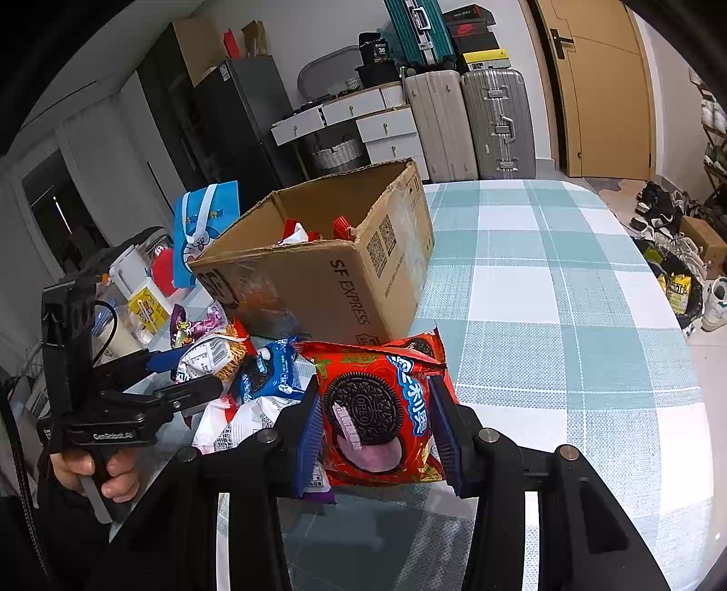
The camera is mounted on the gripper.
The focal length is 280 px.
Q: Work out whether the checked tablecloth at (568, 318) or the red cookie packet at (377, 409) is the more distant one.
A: The checked tablecloth.
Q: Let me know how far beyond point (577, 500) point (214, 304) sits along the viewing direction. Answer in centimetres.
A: About 21.8cm.
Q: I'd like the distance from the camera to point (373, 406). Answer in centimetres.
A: About 9.8cm.
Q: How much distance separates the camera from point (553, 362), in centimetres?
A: About 16.6cm.
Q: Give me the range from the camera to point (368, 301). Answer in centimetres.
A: About 16.6cm.
